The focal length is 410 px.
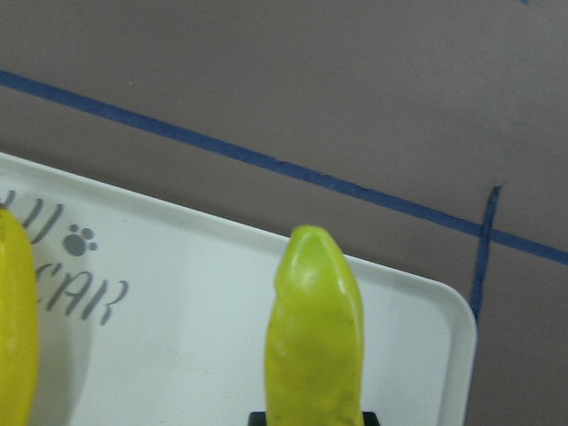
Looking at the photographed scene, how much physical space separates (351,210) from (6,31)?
259 mm

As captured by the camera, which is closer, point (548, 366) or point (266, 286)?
point (266, 286)

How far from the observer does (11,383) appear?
0.706 feet

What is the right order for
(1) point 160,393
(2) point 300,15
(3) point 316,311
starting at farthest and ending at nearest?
1. (2) point 300,15
2. (1) point 160,393
3. (3) point 316,311

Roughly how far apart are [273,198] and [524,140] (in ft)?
0.708

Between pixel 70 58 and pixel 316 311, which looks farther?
pixel 70 58

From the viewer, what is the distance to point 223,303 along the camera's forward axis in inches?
10.67

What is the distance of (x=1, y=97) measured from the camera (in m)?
0.261

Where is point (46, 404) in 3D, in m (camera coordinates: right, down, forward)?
(-0.141, 0.112, 0.243)

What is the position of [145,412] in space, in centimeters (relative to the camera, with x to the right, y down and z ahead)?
(-8.6, 12.1, 25.3)

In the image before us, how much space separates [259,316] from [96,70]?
197 mm

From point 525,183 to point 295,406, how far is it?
286 millimetres

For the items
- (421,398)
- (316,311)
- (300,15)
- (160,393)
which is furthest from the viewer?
(300,15)

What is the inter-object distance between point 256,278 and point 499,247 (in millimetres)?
192

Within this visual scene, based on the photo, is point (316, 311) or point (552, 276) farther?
point (552, 276)

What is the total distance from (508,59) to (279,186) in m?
0.227

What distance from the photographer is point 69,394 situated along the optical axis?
9.70 inches

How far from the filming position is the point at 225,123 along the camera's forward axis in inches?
11.38

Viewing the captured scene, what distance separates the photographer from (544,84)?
13.73 inches

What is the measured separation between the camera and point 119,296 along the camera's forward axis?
10.19 inches

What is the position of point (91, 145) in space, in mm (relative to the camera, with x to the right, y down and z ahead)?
(-125, -46, 269)

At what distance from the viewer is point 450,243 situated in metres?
0.312

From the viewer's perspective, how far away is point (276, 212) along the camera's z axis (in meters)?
0.288
